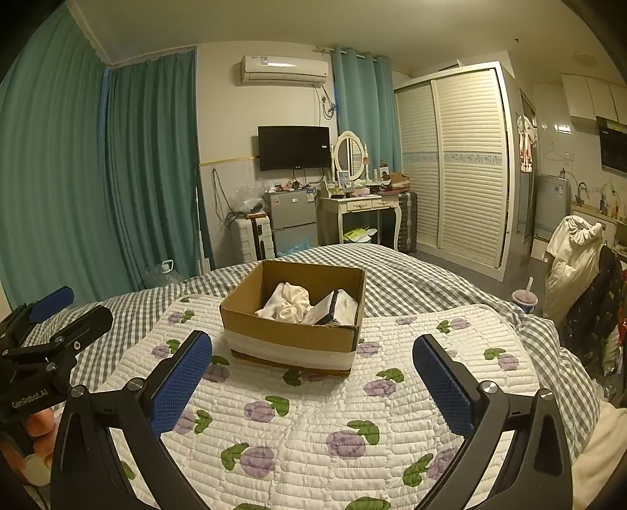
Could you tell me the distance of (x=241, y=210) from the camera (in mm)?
1838

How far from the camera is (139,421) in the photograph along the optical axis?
0.150ft

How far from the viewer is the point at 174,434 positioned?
23.5 centimetres

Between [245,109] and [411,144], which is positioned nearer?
[245,109]

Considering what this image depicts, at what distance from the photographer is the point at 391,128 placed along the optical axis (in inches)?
95.48

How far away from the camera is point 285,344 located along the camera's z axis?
33.7cm

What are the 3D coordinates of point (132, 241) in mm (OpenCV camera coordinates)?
(-1637, -196, 1744)

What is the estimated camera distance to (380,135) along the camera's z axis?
240.6 centimetres

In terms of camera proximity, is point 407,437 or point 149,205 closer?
point 407,437

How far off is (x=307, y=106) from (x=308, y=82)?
28.8 centimetres

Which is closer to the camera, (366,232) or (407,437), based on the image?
(407,437)

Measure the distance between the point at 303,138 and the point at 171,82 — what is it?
1.433 meters

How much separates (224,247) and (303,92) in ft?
5.679

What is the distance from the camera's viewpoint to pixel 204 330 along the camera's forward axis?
0.440 meters

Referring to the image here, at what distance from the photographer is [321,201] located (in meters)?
2.244

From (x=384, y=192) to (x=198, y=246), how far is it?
1.826 m

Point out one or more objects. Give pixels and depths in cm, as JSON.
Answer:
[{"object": "flower-print quilt", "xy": [313, 411], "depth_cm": 28.5}, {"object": "crumpled cream cloth", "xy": [288, 304], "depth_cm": 41.0}]

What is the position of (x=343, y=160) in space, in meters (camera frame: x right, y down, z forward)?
(0.314, -1.050, 2.318)
